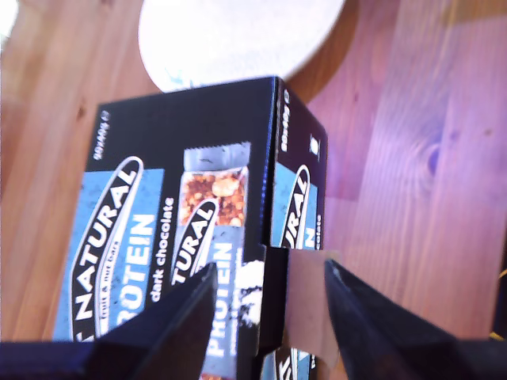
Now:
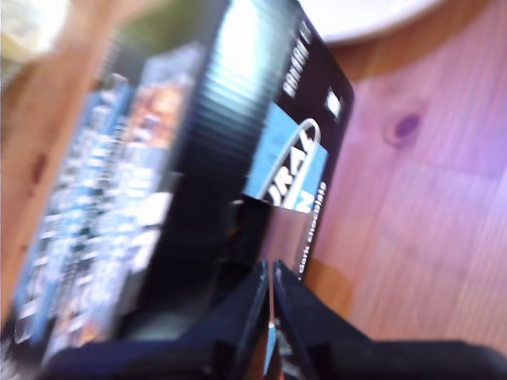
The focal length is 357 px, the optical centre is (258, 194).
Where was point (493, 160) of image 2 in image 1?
[352, 186]
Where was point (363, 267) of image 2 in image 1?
hidden
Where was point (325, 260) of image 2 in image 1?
hidden
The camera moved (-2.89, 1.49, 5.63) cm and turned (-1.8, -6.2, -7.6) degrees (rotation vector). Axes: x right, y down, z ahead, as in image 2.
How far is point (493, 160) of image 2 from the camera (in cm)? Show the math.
Match in image 1: (352, 186)
Lens distortion: small
Without the rotation = (352, 186) rotated by (1.8, 6.2, 7.6) degrees = (396, 190)
Parallax in x = 396 - 493 = -97 px
Pixels from centre = 396 - 258 = 138 px
Depth = (focal length * move right - pixels from centre * move ahead) / parallax = (357 * (-2.89) - 138 * 5.63) / (-97) = (-1031.73 - 776.94) / (-97) = -1808.67 / (-97) = 18.6 cm
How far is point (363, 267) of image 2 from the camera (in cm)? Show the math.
Match in image 1: hidden, so can't triangulate
Depth ≈ 20.8 cm
